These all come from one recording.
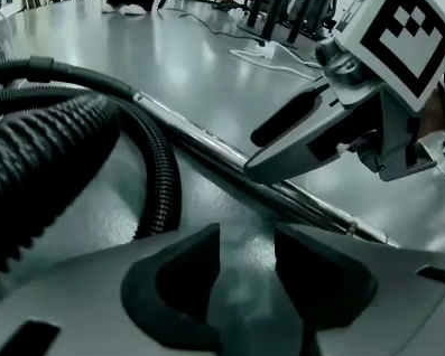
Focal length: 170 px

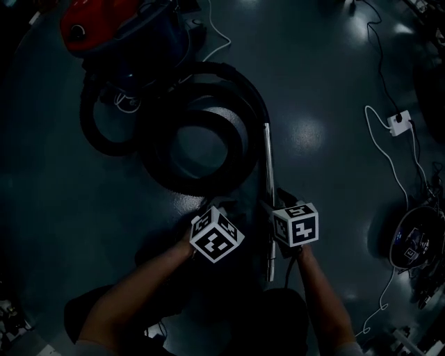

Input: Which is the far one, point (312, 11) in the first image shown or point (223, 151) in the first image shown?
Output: Point (312, 11) in the first image shown
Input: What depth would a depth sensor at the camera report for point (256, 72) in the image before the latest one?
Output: 487 mm
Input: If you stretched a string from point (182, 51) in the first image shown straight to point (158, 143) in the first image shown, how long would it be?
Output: 449 mm
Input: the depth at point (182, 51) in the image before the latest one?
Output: 462 mm
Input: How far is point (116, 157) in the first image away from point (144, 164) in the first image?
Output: 43 mm
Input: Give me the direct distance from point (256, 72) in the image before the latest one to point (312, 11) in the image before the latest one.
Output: 3094 mm
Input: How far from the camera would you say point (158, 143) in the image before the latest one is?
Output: 212 mm
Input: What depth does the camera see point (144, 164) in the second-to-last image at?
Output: 225 mm
